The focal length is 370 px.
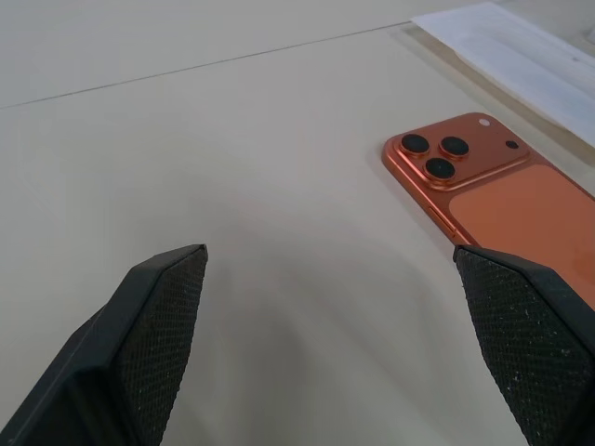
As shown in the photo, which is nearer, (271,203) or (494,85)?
(271,203)

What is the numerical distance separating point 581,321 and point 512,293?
14 millimetres

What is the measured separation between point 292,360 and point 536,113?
0.201 m

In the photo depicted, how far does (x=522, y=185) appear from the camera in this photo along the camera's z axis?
0.167 metres

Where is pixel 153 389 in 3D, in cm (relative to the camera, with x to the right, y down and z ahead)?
(-2.6, 3.0, 6.7)

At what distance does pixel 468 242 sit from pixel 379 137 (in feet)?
0.224

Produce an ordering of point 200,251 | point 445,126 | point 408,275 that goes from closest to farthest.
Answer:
point 200,251 < point 408,275 < point 445,126

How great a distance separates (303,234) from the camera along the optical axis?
141 millimetres

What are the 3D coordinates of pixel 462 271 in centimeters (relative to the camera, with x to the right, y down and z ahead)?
(4.4, 1.3, 9.8)

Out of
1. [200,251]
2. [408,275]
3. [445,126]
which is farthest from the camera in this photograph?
[445,126]

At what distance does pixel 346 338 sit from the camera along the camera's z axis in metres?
0.117

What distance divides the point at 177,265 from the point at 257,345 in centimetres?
4.3

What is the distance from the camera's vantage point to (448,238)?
153 mm

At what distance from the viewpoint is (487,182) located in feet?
0.546

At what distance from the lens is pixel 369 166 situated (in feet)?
0.559

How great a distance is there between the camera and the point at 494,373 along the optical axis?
8.1cm

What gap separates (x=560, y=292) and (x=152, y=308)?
7.7 cm

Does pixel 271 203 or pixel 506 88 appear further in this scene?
pixel 506 88

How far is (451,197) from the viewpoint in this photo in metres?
0.159

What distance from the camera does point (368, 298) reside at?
0.126 meters

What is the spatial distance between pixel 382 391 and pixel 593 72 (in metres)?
0.256

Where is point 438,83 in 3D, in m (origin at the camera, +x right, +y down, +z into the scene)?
(0.085, -0.085, 0.219)
